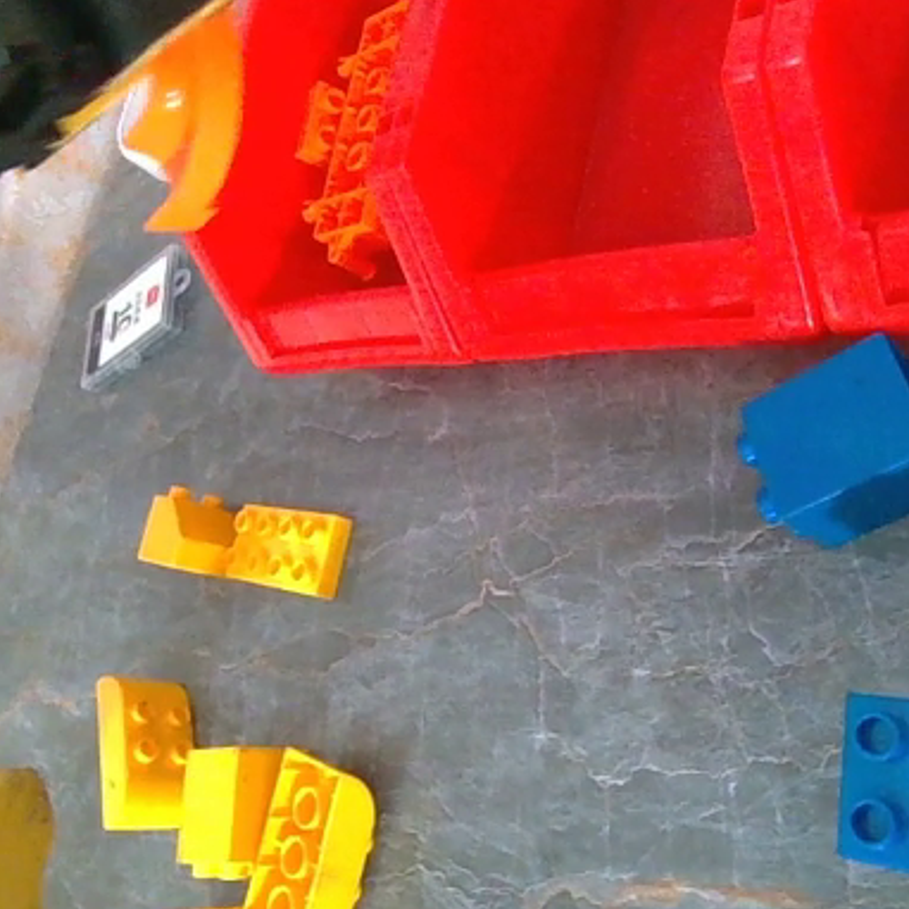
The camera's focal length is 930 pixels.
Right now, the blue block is 14.3 cm from the gripper tips.
